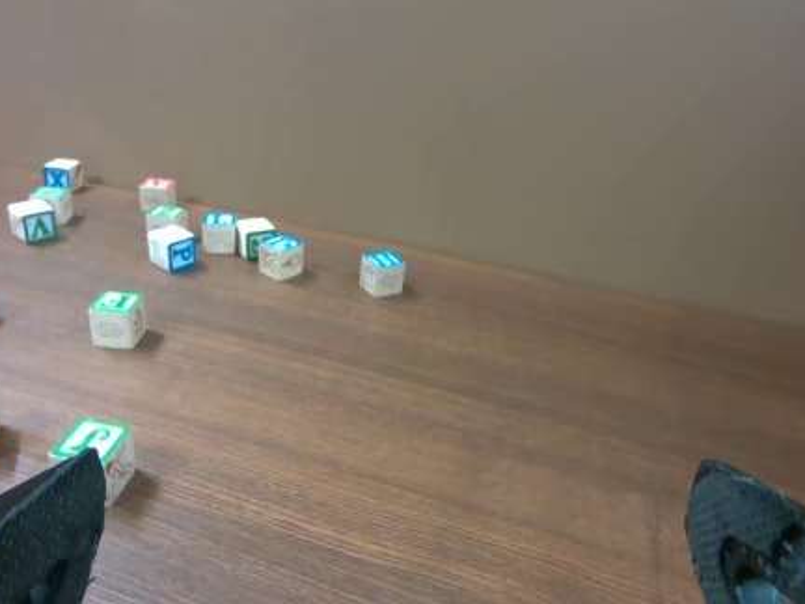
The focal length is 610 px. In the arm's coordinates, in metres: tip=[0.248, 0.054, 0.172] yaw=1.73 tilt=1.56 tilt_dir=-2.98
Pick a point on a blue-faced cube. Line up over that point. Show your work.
Blue-faced cube: at (384, 267)
Spot straight below the gripper: below the image
Gap right in the image ≈ 0.005 m
Gap up in the image ≈ 0.416 m
Image right, in the arm's axes = (cos(yaw), sin(yaw)) = (cos(1.73), sin(1.73)) = (-0.159, 0.987)
Image up, in the arm's axes = (-sin(yaw), cos(yaw)) = (-0.987, -0.159)
Move = gap right · image right + gap up · image up = 0.005 · (-0.159, 0.987) + 0.416 · (-0.987, -0.159) = (-0.411, -0.061) m
Goal = tip + move = (0.248, 0.054) + (-0.411, -0.061) = (-0.163, -0.007) m
Distance to move = √((-0.411)² + (-0.061)²) = 0.416 m
Lined up to begin with (within 0.02 m)? 0.416 ≥ 0.02, so no
